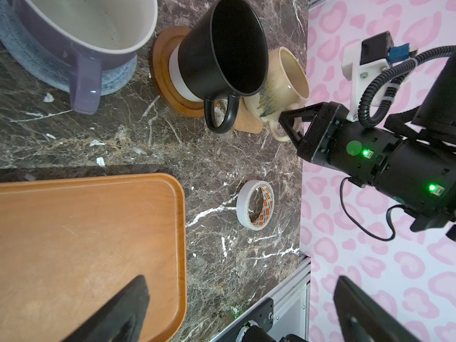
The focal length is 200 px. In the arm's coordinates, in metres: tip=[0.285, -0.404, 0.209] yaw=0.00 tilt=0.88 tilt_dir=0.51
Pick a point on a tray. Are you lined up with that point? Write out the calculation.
Tray: pixel (62, 240)
Going straight down, the gripper lands at: (114, 213)
Offset right in the picture ≈ -0.045 m
Offset up in the picture ≈ -0.017 m
Picture right, in the arm's axes = (cos(yaw), sin(yaw)) = (cos(0.00), sin(0.00)) = (1.000, 0.000)
Picture up, in the arm's axes = (-sin(yaw), cos(yaw)) = (0.000, 1.000)
Move = offset right × picture right + offset up × picture up = -0.045 × (1.000, 0.000) + (-0.017) × (0.000, 1.000) = (-0.045, -0.017) m
Goal = tip + move = (0.285, -0.404) + (-0.045, -0.017) = (0.240, -0.421) m
Distance to move = √((-0.045)² + (-0.017)²) = 0.048 m
Lined up (within 0.02 m)? 0.048 ≥ 0.02, so no
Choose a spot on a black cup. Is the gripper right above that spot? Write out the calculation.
Black cup: pixel (232, 27)
Going straight down, the gripper lands at: (114, 213)
Offset right in the picture ≈ 0.104 m
Offset up in the picture ≈ 0.199 m
Picture right, in the arm's axes = (cos(yaw), sin(yaw)) = (cos(0.00), sin(0.00)) = (1.000, 0.000)
Picture up, in the arm's axes = (-sin(yaw), cos(yaw)) = (0.000, 1.000)
Move = offset right × picture right + offset up × picture up = 0.104 × (1.000, 0.000) + 0.199 × (0.000, 1.000) = (0.104, 0.199) m
Goal = tip + move = (0.285, -0.404) + (0.104, 0.199) = (0.389, -0.205) m
Distance to move = √(0.104² + 0.199²) = 0.225 m
Lined up (within 0.02 m)? 0.225 ≥ 0.02, so no
